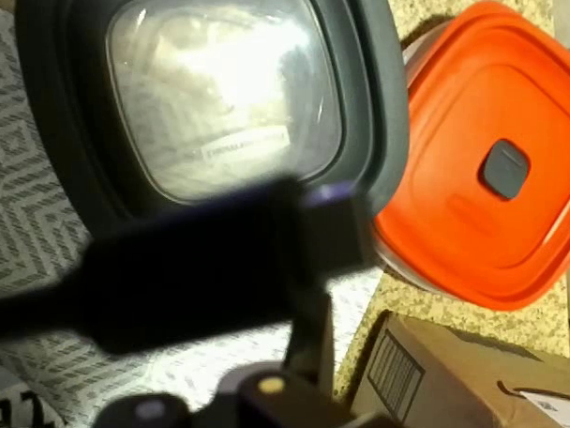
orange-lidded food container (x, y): (481, 106)
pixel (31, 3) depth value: 32.9 centimeters
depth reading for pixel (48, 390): 46.1 centimeters
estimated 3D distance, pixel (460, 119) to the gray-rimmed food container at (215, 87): 14.2 centimeters
